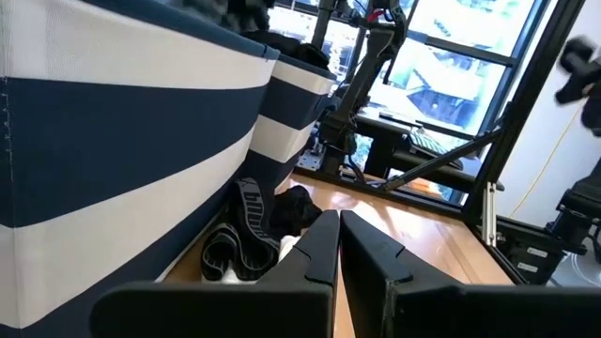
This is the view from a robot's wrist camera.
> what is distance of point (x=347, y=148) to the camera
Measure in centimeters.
75.3
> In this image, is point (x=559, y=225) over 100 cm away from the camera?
No.
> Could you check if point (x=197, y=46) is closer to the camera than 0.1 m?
No.
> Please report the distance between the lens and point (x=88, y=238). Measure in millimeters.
170
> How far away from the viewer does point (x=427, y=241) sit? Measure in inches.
24.4
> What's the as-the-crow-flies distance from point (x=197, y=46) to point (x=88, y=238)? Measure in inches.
4.9
